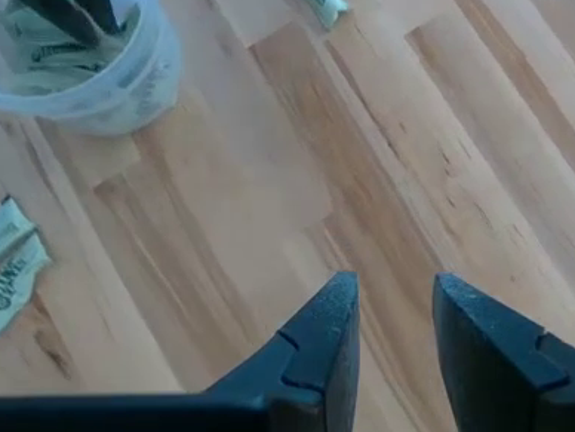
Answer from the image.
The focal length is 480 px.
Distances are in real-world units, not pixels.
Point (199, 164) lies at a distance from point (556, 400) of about 27 cm.
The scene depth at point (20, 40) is 25 cm.
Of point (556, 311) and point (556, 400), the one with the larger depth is point (556, 311).
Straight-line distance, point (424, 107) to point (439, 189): 5 cm.
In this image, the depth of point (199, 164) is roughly 30 cm.
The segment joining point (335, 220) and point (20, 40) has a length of 18 cm.
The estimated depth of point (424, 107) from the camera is 29 cm.
